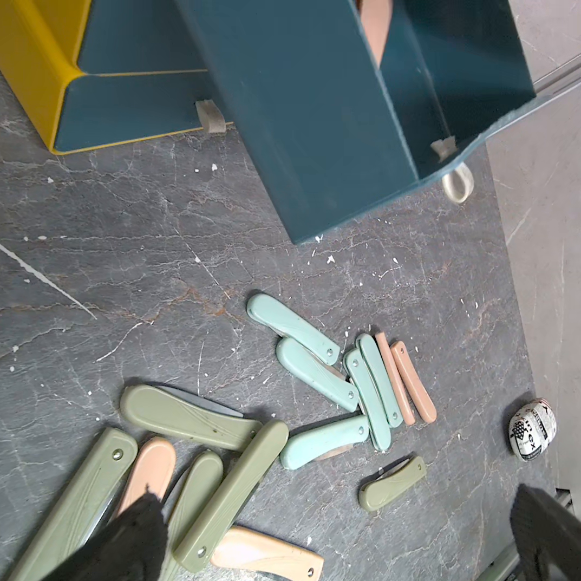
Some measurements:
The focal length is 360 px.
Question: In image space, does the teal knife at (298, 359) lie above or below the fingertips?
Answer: Above

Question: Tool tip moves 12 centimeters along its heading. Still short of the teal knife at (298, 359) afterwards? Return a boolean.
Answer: True

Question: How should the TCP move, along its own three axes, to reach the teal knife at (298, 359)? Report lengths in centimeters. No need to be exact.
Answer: Left by 4 centimeters; down by 8 centimeters; forward by 19 centimeters

